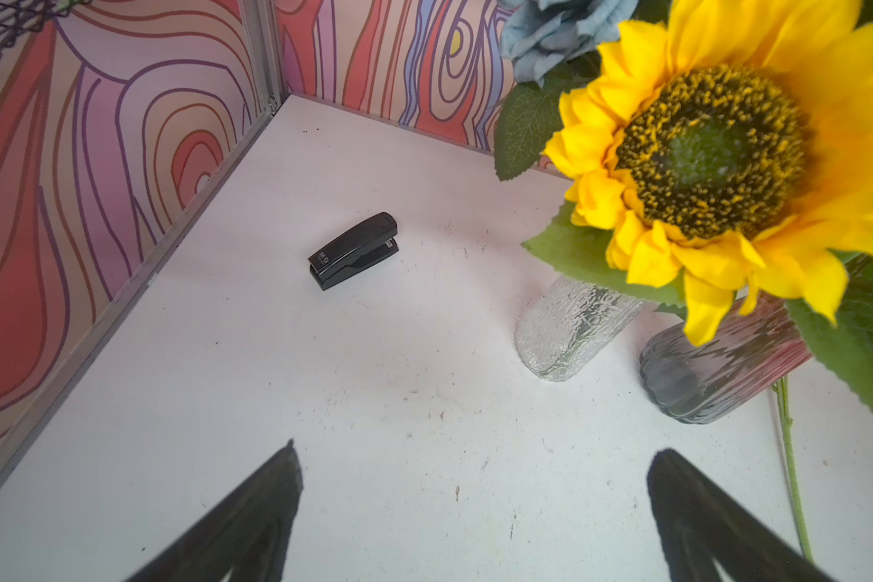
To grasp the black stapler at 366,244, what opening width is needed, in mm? About 47 millimetres.
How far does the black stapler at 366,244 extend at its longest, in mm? About 101 millimetres.
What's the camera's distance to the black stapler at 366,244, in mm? About 389 millimetres.
